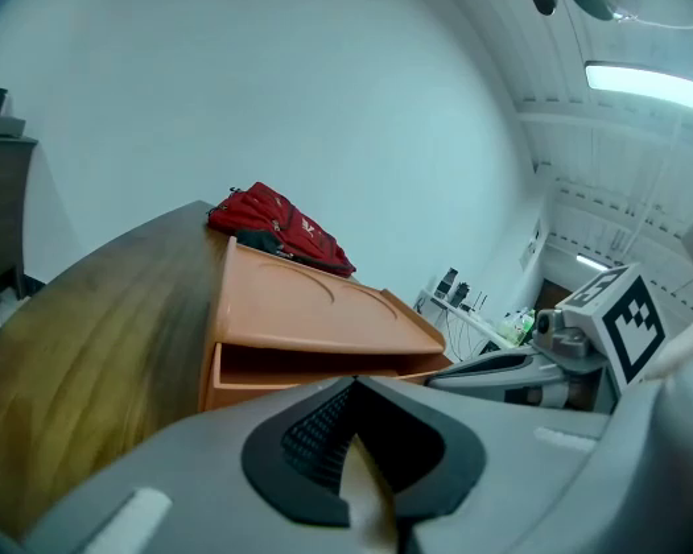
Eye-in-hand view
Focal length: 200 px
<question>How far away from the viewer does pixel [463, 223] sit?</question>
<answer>139.5cm</answer>
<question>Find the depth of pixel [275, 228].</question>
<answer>50.0cm</answer>
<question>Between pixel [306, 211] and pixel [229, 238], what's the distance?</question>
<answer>47.5cm</answer>
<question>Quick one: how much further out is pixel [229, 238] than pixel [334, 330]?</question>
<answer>28.7cm</answer>
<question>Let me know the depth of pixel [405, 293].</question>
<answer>141.3cm</answer>
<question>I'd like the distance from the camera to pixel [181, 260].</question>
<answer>24.1cm</answer>
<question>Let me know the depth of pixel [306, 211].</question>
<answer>85.4cm</answer>
